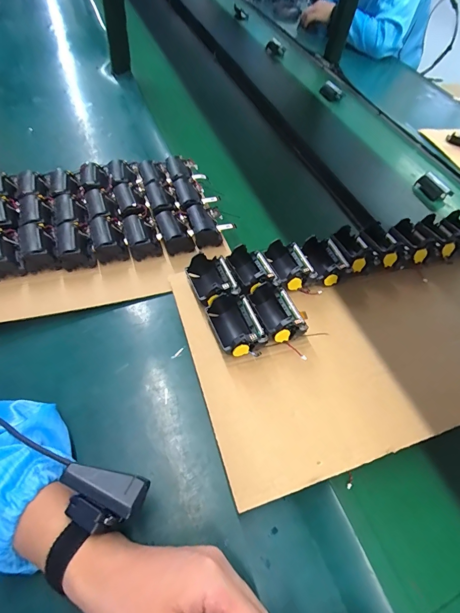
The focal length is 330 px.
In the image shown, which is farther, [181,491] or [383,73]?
[383,73]

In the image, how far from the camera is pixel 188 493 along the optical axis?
1.166 ft

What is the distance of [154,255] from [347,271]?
29.3 cm

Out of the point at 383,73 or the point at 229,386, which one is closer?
the point at 229,386

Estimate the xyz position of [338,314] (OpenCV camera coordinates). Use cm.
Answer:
(14.9, 1.1, 45.1)

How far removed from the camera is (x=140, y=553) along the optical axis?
25.7 centimetres

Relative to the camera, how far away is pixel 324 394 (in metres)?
0.381

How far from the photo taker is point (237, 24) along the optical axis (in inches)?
46.88

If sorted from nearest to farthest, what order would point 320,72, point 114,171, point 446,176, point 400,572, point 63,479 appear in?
1. point 63,479
2. point 400,572
3. point 114,171
4. point 446,176
5. point 320,72

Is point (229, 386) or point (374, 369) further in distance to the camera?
point (374, 369)

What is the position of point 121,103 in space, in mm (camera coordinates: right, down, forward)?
(-265, -497, 804)

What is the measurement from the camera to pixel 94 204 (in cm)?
52.9

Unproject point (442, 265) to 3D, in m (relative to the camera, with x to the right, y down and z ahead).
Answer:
(0.335, -0.064, 0.517)

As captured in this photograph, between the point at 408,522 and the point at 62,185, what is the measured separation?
66.9 cm

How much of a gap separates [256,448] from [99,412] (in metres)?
0.207

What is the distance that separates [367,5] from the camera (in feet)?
3.696

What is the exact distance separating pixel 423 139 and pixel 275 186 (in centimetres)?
47.5

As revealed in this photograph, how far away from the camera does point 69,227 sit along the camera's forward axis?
1.633 ft

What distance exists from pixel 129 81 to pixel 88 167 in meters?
0.388

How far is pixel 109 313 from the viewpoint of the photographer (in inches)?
18.73

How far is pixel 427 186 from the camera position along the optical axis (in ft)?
2.379

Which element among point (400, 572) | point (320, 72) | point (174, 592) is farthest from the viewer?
point (320, 72)

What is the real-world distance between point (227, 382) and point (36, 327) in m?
0.287
